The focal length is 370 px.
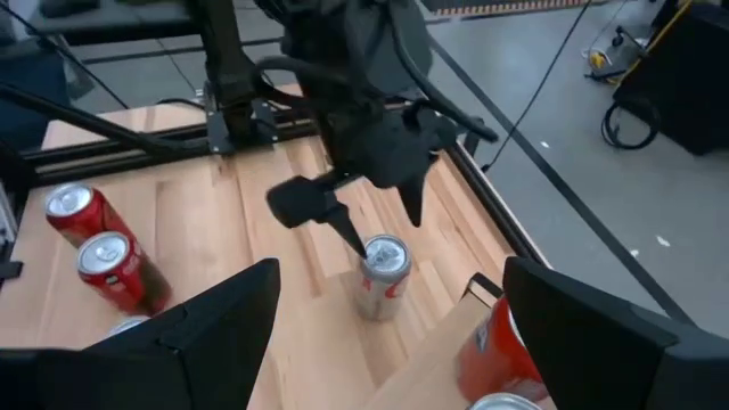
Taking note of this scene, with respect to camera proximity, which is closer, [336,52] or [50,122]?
[336,52]

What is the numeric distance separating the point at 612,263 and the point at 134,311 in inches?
71.30

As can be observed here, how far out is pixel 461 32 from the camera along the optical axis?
9.683 feet

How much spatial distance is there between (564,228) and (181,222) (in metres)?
1.687

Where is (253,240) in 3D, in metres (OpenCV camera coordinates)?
(-0.166, 0.051, 0.570)

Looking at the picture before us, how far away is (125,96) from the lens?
205.3 centimetres

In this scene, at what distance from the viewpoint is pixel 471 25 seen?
3034 millimetres

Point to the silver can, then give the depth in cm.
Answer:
(383, 273), 40.8 cm

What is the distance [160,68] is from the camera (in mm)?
2243

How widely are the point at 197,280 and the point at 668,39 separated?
252.3 cm

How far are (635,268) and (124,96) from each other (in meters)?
2.713

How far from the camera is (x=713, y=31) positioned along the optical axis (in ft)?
5.822

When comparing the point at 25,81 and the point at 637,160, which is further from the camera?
the point at 637,160

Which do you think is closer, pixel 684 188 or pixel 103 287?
pixel 103 287

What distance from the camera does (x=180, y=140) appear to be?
693 mm

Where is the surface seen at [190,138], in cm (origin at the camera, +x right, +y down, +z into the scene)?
(-32.4, -13.2, 69.9)

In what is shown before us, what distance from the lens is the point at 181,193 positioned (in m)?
0.624

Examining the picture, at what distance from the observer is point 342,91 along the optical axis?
0.272 metres
